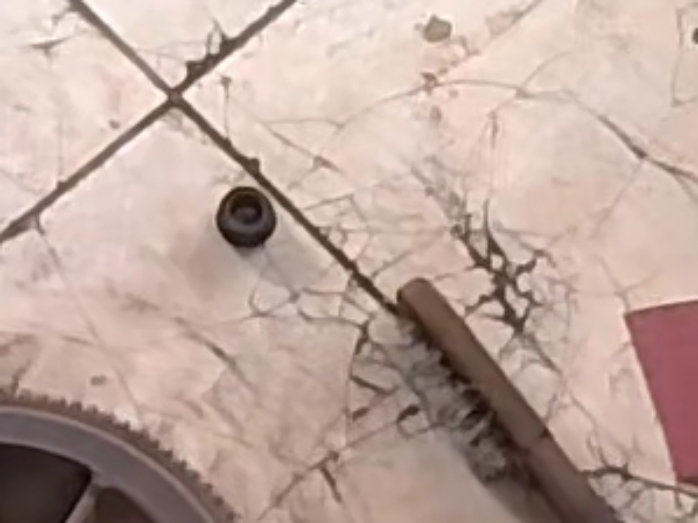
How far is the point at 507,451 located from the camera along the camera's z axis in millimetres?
713

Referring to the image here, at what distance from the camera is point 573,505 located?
2.315ft

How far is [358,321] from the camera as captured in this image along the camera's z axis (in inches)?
29.97

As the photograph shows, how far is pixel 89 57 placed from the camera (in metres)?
0.818

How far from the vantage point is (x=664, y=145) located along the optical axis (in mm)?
809

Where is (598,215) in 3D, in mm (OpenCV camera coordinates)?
(151, -28, 793)

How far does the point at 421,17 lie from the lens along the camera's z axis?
2.731 feet

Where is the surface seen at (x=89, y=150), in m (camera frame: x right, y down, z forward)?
(-0.158, -0.068, 0.796)

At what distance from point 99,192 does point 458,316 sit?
22.8cm

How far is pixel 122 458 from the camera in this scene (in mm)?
684

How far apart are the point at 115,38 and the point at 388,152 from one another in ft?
0.618

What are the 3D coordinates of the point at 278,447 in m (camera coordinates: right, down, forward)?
(-0.039, 0.104, 0.736)

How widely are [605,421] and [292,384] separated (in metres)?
0.179

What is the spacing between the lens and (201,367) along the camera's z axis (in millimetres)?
748

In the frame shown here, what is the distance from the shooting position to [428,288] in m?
0.740
